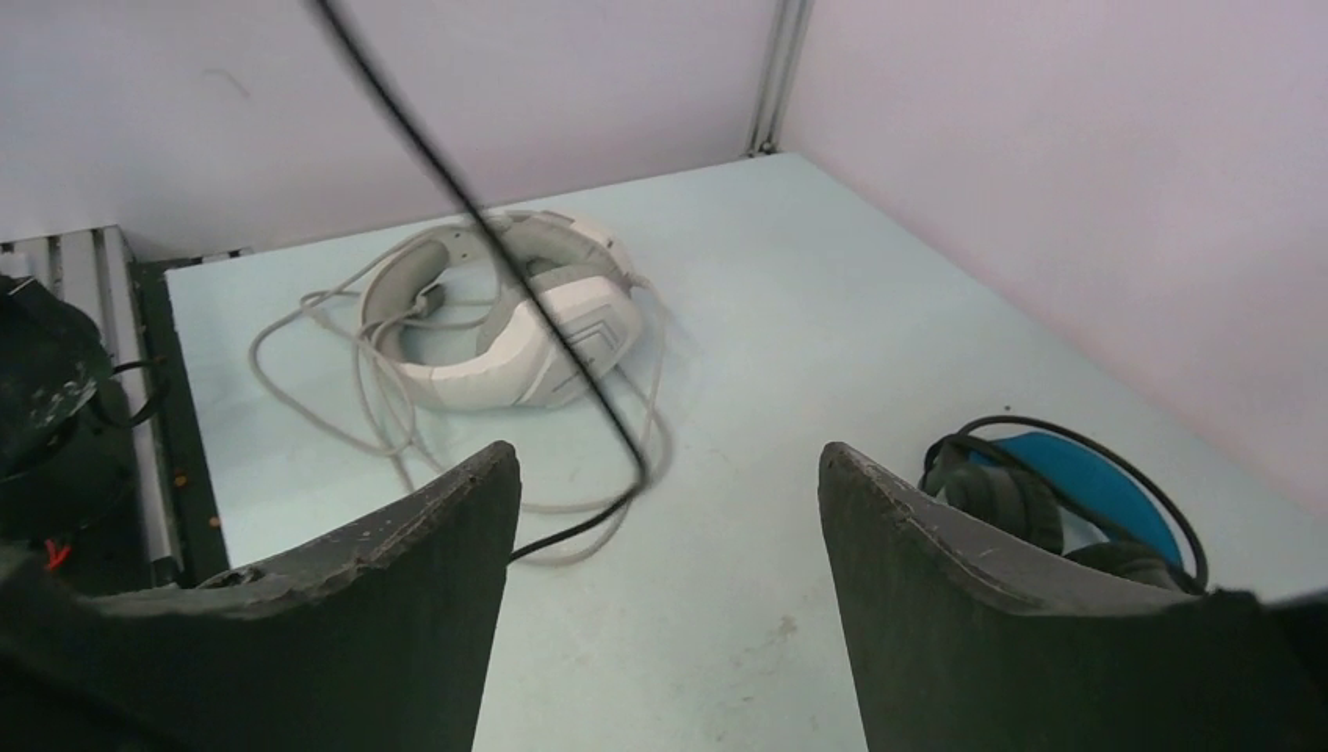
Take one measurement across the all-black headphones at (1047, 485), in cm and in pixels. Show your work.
Physical size ~ 17.9 cm
Endpoints: (940, 439), (1204, 552)
Size in pixels = sqrt((1204 - 940)**2 + (552 - 439)**2) = 287 px
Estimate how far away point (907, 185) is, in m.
0.76
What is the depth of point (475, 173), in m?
0.74
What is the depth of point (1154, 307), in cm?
58.2
